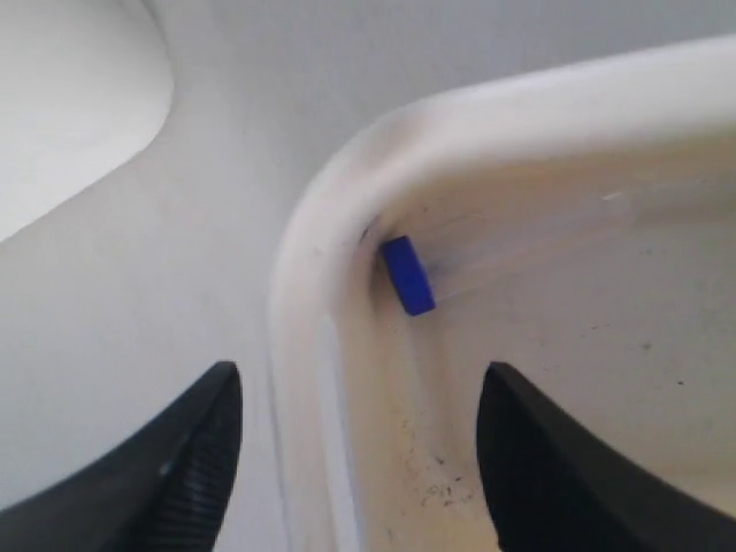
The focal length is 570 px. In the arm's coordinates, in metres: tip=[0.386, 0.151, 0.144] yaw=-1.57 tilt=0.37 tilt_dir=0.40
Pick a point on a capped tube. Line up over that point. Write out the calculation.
Capped tube: at (408, 275)
Going straight down, the gripper lands at: (405, 318)
Gap right in the picture ≈ 0.002 m
Gap up in the picture ≈ 0.021 m
Picture right, in the arm's axes = (cos(yaw), sin(yaw)) = (cos(-1.57), sin(-1.57)) = (0.001, -1.000)
Picture up, in the arm's axes = (-sin(yaw), cos(yaw)) = (1.000, 0.001)
Move = gap right · picture right + gap up · picture up = 0.002 · (0.001, -1.000) + 0.021 · (1.000, 0.001) = (0.021, -0.002) m
Goal = tip + move = (0.386, 0.151) + (0.021, -0.002) = (0.407, 0.149) m
Length of the move = √(0.021² + (-0.002)²) = 0.021 m
Lined up before moving (within 0.02 m)? 0.021 ≥ 0.02, so no
